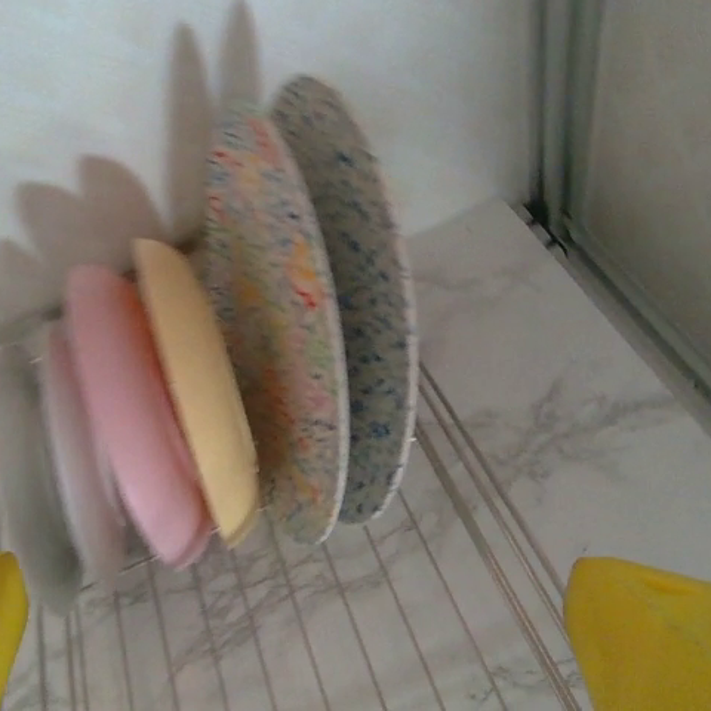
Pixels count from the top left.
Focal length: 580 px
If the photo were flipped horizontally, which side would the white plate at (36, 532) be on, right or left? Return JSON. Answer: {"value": "right"}
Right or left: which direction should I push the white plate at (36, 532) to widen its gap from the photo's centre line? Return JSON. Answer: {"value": "left"}
